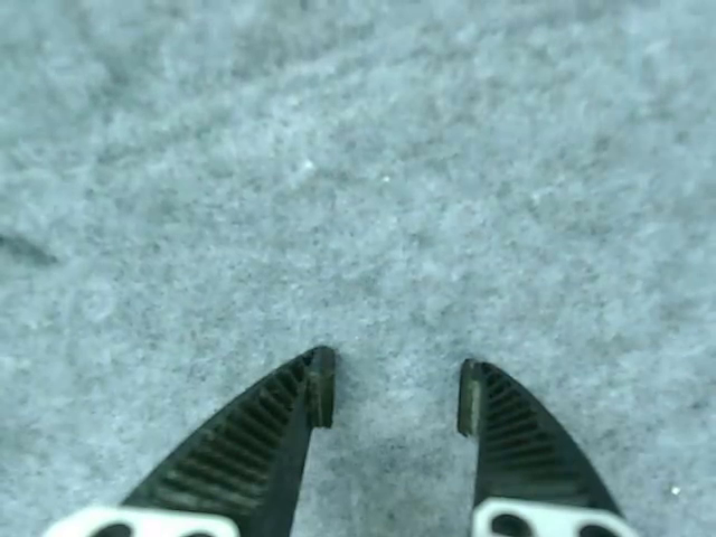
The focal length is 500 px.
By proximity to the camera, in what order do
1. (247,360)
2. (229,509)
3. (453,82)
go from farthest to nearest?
(247,360) > (453,82) > (229,509)

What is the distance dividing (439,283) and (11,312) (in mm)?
98

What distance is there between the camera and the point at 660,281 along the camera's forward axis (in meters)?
0.11

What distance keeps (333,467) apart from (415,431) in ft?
0.08

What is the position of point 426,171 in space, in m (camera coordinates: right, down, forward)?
(0.012, -0.020, 0.104)

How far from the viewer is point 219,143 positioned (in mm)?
103

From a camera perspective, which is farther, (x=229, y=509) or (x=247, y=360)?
(x=247, y=360)

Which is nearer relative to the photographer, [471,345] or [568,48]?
[568,48]

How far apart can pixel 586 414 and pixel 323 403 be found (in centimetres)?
6.5

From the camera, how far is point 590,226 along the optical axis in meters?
0.11

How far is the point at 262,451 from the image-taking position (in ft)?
0.29

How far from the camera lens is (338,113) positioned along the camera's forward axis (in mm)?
100

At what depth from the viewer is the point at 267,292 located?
0.372ft

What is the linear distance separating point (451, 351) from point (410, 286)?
0.063ft

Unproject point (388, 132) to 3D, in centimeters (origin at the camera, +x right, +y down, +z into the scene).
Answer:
(0.4, -2.7, 10.1)

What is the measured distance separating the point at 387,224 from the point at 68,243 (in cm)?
7.0

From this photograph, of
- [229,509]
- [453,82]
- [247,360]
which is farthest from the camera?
[247,360]

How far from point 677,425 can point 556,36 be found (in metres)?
0.10

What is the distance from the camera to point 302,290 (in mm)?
113

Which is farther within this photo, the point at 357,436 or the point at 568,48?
the point at 357,436

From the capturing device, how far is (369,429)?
125 millimetres

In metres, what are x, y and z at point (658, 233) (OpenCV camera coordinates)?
(0.061, -0.008, 0.107)

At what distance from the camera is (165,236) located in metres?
0.11
